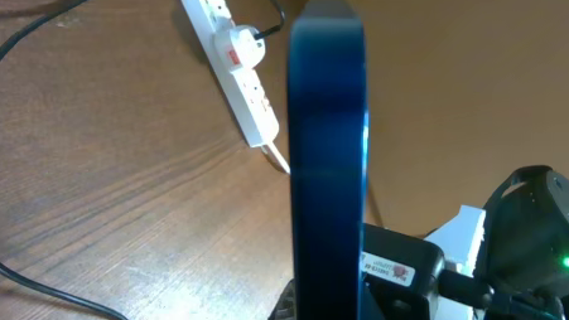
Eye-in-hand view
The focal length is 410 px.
Who's farther from the camera here, pixel (148, 122) or pixel (61, 63)?
Options: pixel (61, 63) | pixel (148, 122)
pixel (148, 122)

Does pixel (433, 169) lie farther from the camera than pixel (32, 73)?
Options: No | Yes
Yes

What is the distance between the camera and pixel (64, 177)?
Options: 32.3 centimetres | 17.7 centimetres
32.3 centimetres

I need to know which of pixel (255, 187) and pixel (138, 234) is farther from the camera.
Options: pixel (138, 234) | pixel (255, 187)
pixel (255, 187)

How far is pixel (148, 122) from pixel (32, 73)?
Options: 10.6 centimetres | 5.1 centimetres | 2.4 centimetres
10.6 centimetres

